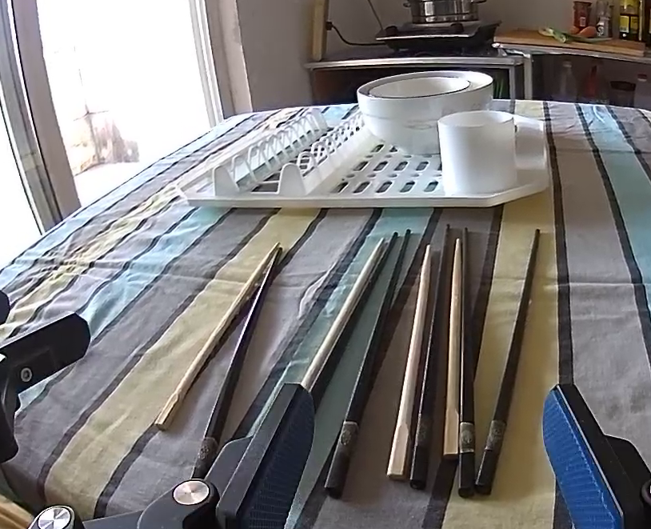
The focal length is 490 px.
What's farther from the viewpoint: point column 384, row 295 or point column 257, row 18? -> Point column 257, row 18
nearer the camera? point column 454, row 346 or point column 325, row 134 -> Point column 454, row 346
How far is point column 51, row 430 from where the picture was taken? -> Roughly 25.4 cm
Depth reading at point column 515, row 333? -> Roughly 26.3 cm
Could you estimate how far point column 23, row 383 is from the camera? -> Roughly 14.7 cm
